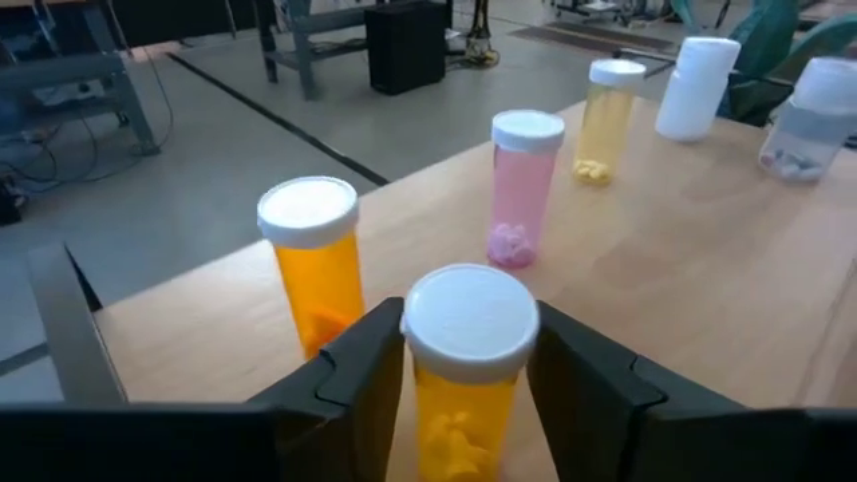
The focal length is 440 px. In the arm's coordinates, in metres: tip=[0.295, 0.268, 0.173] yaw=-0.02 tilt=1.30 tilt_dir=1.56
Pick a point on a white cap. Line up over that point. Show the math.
White cap: pixel (468, 315)
Spot straight below the gripper: (471, 320)
Error right in the image ≈ -0.003 m
Error up in the image ≈ -0.018 m
Image right, in the arm's axes = (cos(yaw), sin(yaw)) = (cos(-0.02), sin(-0.02)) = (1.000, -0.020)
Image up, in the arm's axes = (-sin(yaw), cos(yaw)) = (0.020, 1.000)
Move = error right × image right + error up × image up = -0.003 × (1.000, -0.020) + (-0.018) × (0.020, 1.000) = (-0.003, -0.018) m
Goal = tip + move = (0.295, 0.268) + (-0.003, -0.018) = (0.292, 0.250) m
Length of the move = √((-0.003)² + (-0.018)²) = 0.018 m
Lined up already (within 0.02 m)? 0.018 < 0.02, so yes
